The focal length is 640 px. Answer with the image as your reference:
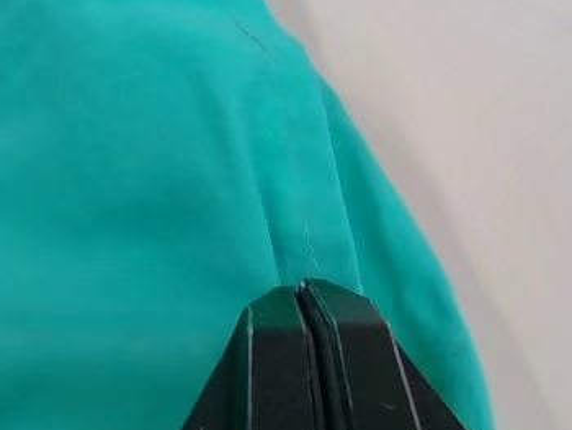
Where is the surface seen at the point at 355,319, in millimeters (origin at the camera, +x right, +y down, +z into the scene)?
(8, 12, 72)

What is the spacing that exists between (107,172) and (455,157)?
69 mm

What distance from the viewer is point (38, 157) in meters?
0.127

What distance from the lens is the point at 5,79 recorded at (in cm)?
14.1

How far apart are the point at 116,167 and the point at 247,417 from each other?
0.071 m

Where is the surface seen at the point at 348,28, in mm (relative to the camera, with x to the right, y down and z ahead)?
(15, -46, 164)

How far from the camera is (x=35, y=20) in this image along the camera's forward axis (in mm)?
144

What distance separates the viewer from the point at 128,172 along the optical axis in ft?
0.388

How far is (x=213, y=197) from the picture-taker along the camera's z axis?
0.114m

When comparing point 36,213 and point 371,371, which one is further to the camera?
point 36,213

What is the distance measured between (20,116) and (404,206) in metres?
0.081

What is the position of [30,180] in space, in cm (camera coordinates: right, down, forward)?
(-5.1, -0.7, 12.5)

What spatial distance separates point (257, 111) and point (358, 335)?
64 mm

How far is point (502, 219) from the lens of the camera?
0.125m

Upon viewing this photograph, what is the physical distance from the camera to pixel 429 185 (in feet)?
0.411

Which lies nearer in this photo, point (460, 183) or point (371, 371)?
point (371, 371)

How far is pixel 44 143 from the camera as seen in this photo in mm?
128

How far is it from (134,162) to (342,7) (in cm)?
8.2

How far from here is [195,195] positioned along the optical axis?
0.114 metres
